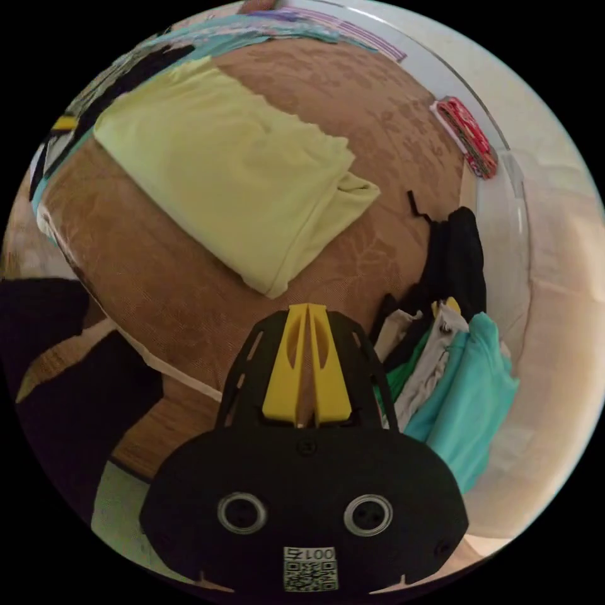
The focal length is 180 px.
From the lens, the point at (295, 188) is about 217 millimetres away.
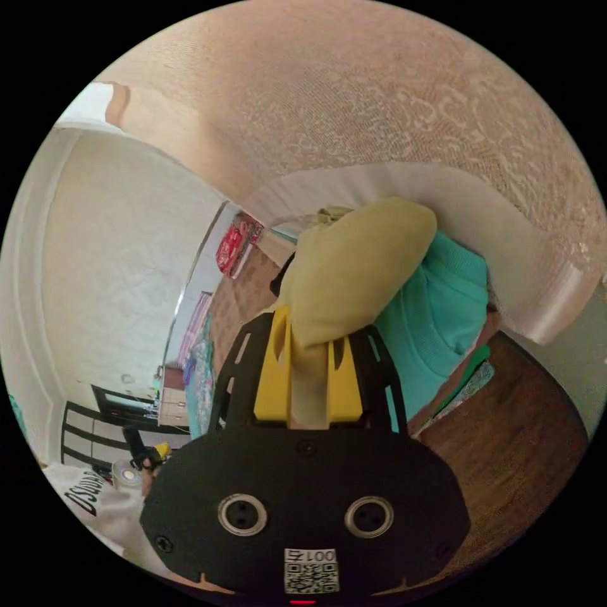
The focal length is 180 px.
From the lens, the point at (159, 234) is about 1478 millimetres away.
